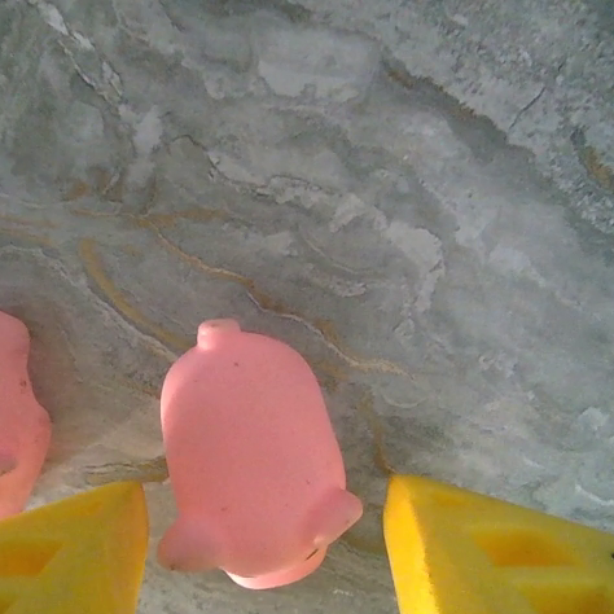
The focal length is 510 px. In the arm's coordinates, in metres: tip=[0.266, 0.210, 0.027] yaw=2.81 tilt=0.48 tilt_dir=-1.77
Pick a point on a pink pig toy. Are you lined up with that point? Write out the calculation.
Pink pig toy: pixel (254, 459)
Where the gripper would land: (266, 502)
Gap right in the image: about -0.001 m
Gap up in the image: about 0.012 m
Image right, in the arm's axes = (cos(yaw), sin(yaw)) = (cos(2.81), sin(2.81)) = (-0.946, 0.326)
Image up, in the arm's axes = (-sin(yaw), cos(yaw)) = (-0.326, -0.946)
Move = gap right * image right + gap up * image up = -0.001 * (-0.946, 0.326) + 0.012 * (-0.326, -0.946) = (-0.003, -0.012) m
New position = tip + move = (0.266, 0.210) + (-0.003, -0.012) = (0.263, 0.198) m
Length of the move = sqrt((-0.003)^2 + (-0.012)^2) = 0.012 m
Lined up (within 0.02 m)? 0.012 < 0.02, so yes
